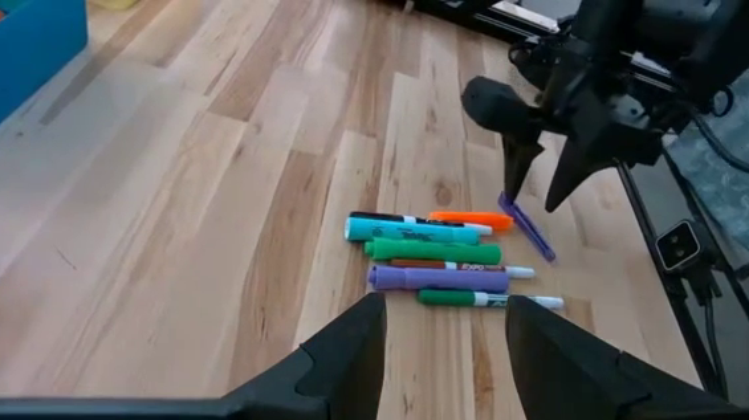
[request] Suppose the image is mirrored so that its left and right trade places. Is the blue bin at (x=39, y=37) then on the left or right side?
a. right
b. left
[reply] a
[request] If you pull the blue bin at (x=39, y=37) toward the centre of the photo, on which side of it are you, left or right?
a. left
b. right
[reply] b
